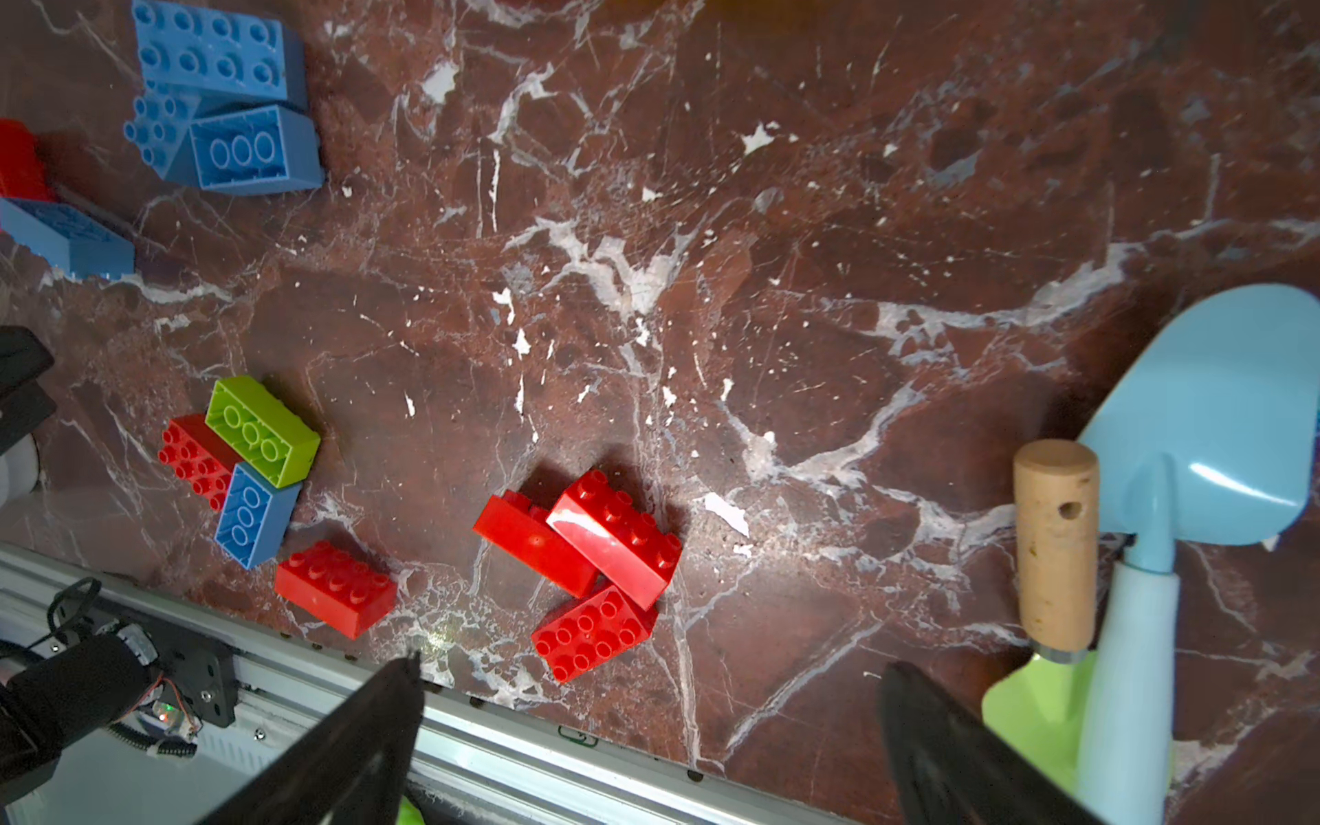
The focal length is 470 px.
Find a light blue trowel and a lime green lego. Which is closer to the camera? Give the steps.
Light blue trowel: at (1193, 465), depth ≈ 17.1 cm
Lime green lego: at (249, 419), depth ≈ 28.8 cm
Depths: 17.1 < 28.8
Answer: light blue trowel
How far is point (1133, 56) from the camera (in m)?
0.16
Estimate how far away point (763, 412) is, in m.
0.22
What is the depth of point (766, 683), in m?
0.24
